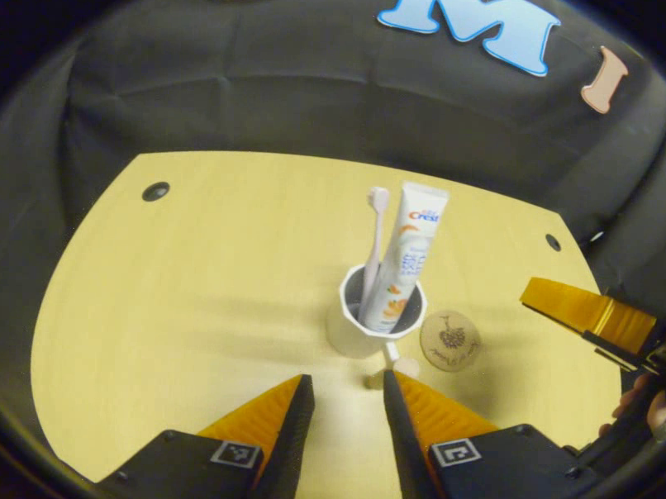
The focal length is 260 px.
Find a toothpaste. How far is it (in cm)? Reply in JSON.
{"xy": [425, 200], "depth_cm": 17.6}
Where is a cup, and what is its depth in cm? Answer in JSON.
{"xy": [356, 340], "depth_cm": 22.2}
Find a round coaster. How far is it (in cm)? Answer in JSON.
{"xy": [451, 340], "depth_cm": 30.2}
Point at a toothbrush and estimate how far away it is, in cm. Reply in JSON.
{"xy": [378, 194], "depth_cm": 19.8}
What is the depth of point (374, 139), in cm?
51.9
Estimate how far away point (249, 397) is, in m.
0.226
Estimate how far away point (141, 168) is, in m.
0.407
